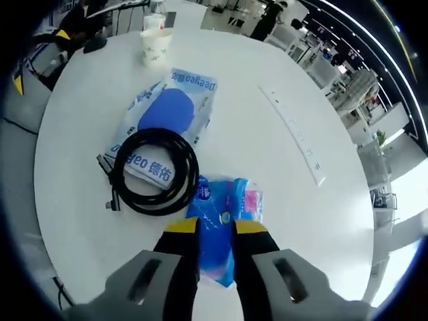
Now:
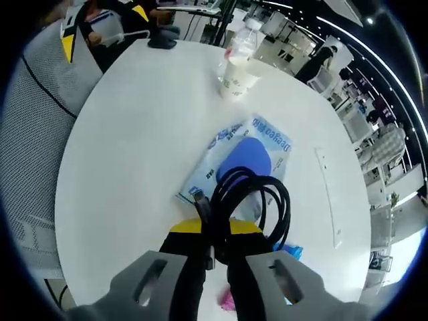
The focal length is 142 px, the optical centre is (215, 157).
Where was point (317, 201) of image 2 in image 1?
[273, 135]
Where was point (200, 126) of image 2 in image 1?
[124, 96]
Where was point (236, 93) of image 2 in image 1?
[154, 58]
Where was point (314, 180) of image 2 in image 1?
[263, 115]
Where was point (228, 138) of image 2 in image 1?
[147, 97]
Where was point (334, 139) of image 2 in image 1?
[288, 78]
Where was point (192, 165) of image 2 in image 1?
[117, 129]
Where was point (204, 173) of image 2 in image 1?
[125, 131]
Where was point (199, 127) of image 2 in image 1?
[122, 97]
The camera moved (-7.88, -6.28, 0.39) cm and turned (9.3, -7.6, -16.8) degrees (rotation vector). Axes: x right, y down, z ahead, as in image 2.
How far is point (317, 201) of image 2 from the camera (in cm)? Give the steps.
Match in image 1: (273, 135)
Lens distortion: too large to triangulate
Depth by eye: about 25.0 cm
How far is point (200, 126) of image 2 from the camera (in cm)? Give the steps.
Match in image 1: (124, 96)
Lens distortion: too large to triangulate
Depth by eye: about 23.2 cm
